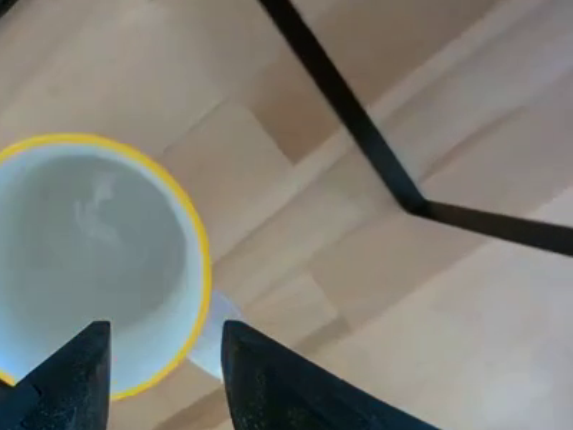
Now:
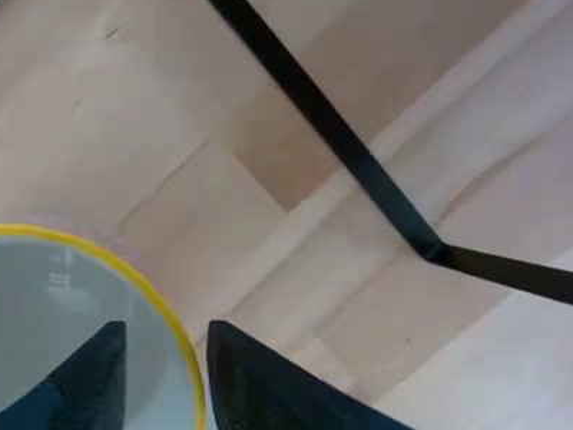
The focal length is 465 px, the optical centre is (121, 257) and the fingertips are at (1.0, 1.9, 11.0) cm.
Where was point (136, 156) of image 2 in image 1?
[167, 108]
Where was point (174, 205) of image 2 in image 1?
[196, 152]
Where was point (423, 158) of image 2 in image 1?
[415, 122]
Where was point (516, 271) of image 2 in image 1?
[494, 222]
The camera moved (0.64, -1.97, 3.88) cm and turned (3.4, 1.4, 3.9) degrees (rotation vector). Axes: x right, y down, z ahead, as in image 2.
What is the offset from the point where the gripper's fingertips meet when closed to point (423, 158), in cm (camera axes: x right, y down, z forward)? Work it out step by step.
In image 1: (415, 122)
Lens distortion: small
Without the rotation = (415, 122) rotated by (-3.4, -1.4, -3.9) degrees = (386, 135)
Shift in x = 386 - 423 = -37 px
Pixels from centre = 386 - 121 = 265 px
Depth = (focal length * move right - pixels from centre * move ahead) / shift = (465 * 0.64 - 265 * 3.88) / (-37) = (297.6 - 1028.2) / (-37) = -730.6 / (-37) = 19.7 cm
Right of the camera ~ 12.9 cm
Down from the camera ~ -4.3 cm
Offset = (right, down, depth) - fingertips = (12.9, -4.3, 19.7) - (1.0, 1.9, 11.0) = (11.9, -6.2, 8.7) cm
Is that point where the fingertips would close? no
